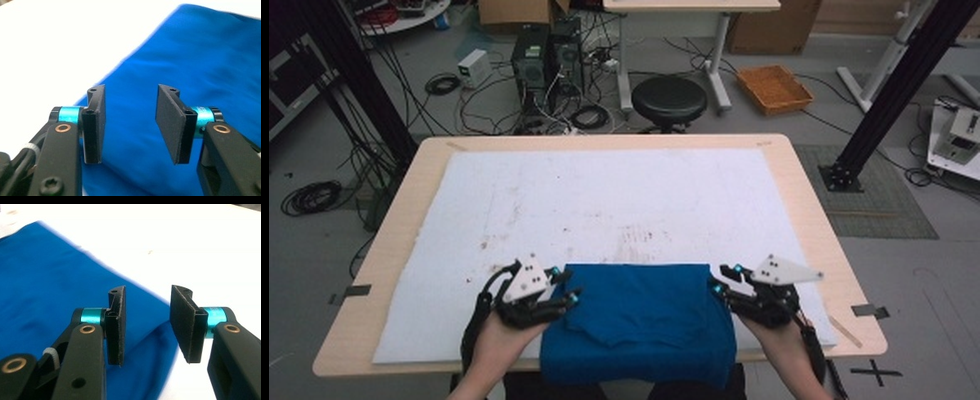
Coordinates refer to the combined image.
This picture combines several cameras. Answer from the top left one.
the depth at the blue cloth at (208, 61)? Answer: ~23.5 cm
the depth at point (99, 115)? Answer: ~8.0 cm
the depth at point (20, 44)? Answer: ~27.5 cm
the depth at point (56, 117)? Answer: ~7.9 cm
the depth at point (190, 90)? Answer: ~20.7 cm
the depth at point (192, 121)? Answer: ~7.9 cm
